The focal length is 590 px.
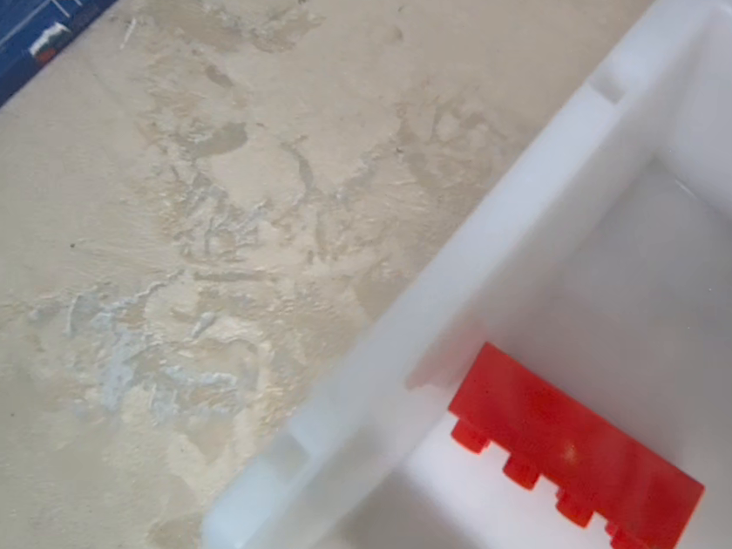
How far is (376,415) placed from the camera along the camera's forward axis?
11.6cm

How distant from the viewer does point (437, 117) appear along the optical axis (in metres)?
0.202

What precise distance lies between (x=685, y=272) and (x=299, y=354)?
124 mm

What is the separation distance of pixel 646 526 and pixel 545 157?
86 millimetres

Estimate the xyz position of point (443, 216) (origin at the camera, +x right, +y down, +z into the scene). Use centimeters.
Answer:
(2.6, -1.8, 19.5)

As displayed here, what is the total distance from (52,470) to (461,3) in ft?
0.641

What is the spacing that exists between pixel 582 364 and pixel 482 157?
0.072m

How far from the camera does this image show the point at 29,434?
0.224 metres

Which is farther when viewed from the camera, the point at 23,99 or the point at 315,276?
the point at 23,99

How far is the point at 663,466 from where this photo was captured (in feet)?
0.421

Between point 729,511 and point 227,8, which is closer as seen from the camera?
point 729,511

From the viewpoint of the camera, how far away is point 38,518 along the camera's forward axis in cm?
21.8

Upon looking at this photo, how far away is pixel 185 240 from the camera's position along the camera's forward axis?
221mm

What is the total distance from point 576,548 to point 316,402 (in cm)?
9.8

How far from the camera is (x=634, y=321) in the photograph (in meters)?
0.165

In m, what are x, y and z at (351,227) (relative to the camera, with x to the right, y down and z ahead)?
(-0.003, -0.015, 0.204)

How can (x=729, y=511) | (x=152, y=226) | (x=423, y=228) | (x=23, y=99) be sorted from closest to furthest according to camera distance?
1. (x=729, y=511)
2. (x=423, y=228)
3. (x=152, y=226)
4. (x=23, y=99)

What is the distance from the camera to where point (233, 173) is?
220mm

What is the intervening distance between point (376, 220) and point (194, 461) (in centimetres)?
9.0

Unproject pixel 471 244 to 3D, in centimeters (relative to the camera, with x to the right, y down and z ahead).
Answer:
(2.0, -0.5, 10.9)

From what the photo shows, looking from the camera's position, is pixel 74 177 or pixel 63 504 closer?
pixel 63 504

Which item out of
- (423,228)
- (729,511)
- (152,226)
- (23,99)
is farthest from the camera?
(23,99)

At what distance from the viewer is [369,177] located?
0.205 metres
